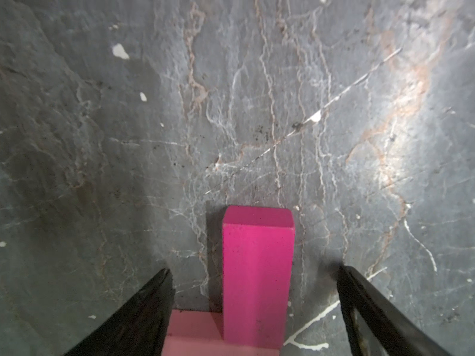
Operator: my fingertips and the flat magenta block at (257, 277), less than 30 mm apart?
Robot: Yes
